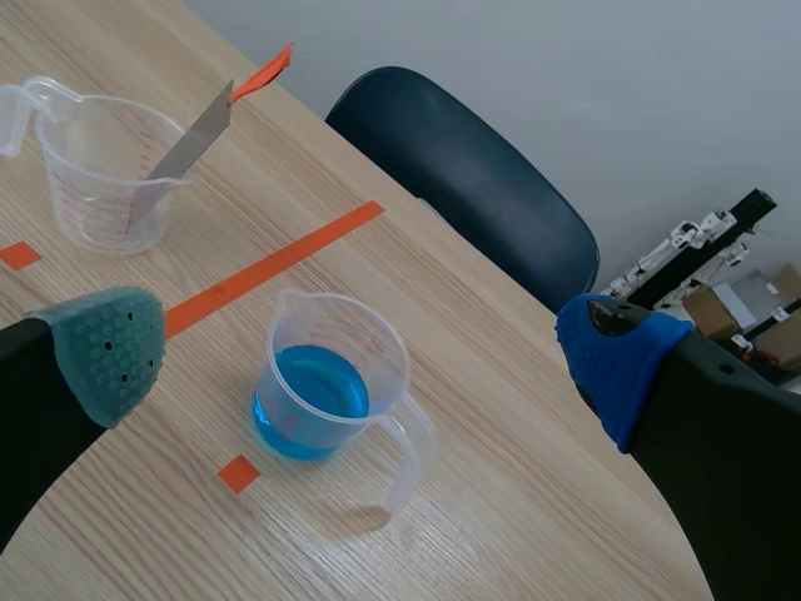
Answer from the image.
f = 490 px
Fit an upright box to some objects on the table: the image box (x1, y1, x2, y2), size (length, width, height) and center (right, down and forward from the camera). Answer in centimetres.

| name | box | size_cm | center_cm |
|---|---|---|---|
| clear plastic measuring cup | [253, 289, 438, 513] | [13.4, 8.9, 8.7] | [-3.8, 6.8, 33.6] |

